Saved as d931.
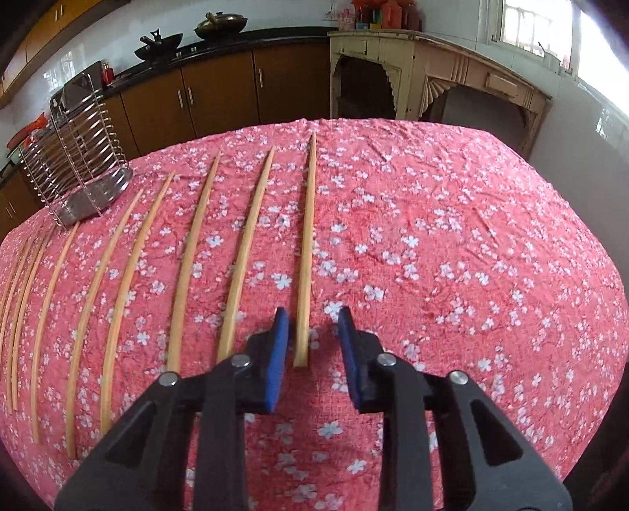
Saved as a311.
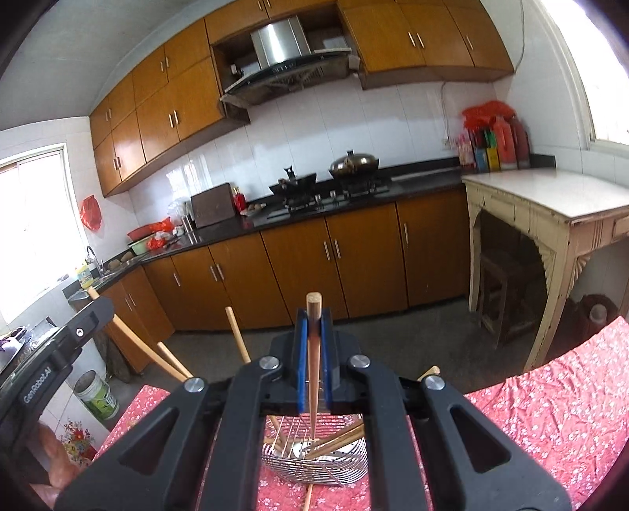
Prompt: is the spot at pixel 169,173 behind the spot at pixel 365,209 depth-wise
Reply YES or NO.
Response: YES.

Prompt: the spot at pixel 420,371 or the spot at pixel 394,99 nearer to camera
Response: spot at pixel 420,371

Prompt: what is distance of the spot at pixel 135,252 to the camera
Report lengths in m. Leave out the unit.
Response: 1.815

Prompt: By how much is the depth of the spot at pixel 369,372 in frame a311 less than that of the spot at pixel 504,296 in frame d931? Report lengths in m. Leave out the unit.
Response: 0.057

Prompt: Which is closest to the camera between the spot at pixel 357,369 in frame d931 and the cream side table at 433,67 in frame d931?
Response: spot at pixel 357,369 in frame d931

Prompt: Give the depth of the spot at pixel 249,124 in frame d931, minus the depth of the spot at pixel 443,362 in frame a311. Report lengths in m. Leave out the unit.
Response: 0.201

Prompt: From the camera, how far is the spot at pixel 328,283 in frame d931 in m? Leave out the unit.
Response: 0.140

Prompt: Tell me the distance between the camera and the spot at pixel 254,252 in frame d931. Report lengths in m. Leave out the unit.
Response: 0.155

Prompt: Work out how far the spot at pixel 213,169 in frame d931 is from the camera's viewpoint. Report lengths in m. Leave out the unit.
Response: 0.213

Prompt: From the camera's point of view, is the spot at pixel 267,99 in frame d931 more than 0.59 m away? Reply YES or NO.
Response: YES.

